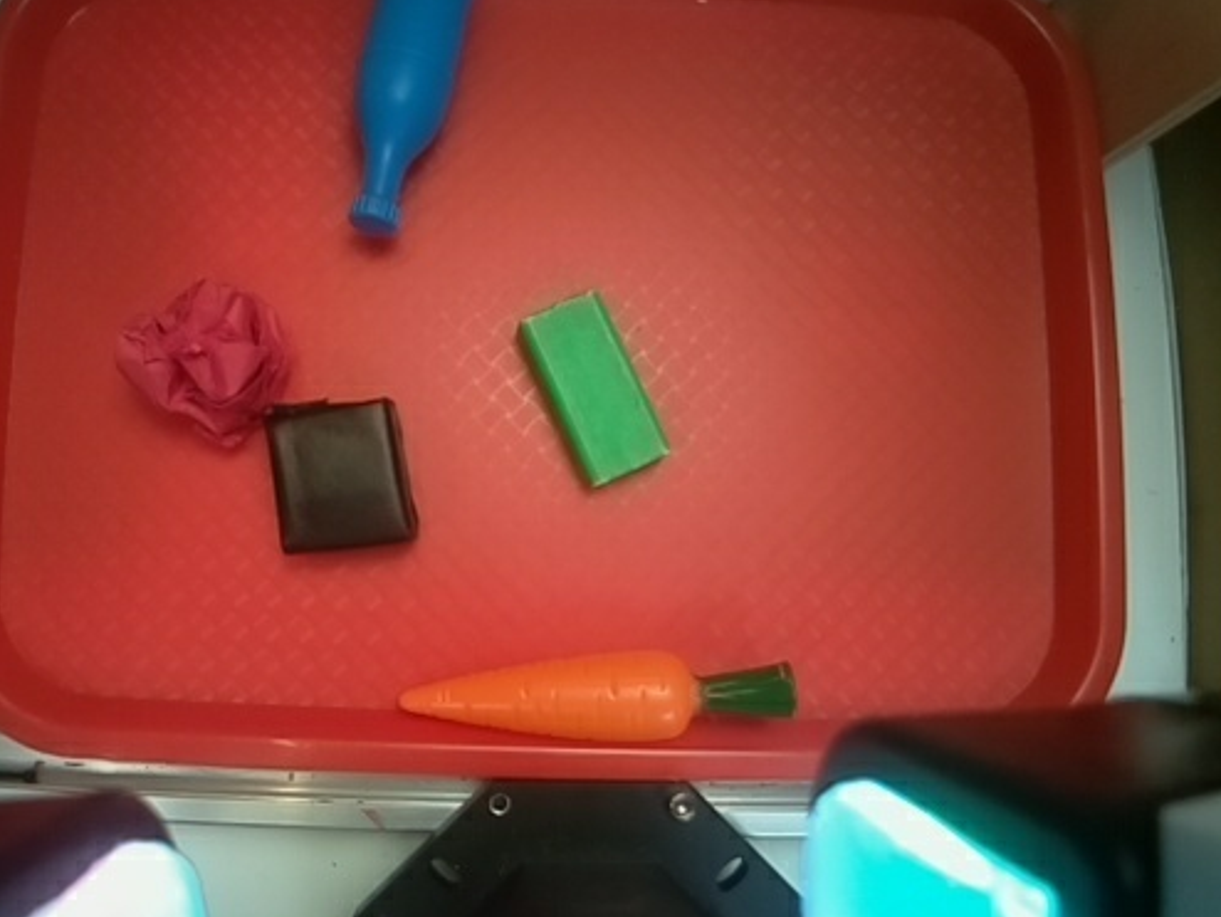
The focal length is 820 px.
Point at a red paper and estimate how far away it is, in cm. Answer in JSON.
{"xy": [208, 357], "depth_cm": 23.6}
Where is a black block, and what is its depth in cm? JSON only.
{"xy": [342, 475], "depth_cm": 25.3}
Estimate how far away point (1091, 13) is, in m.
0.273
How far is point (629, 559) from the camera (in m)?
0.265
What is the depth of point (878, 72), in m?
0.279
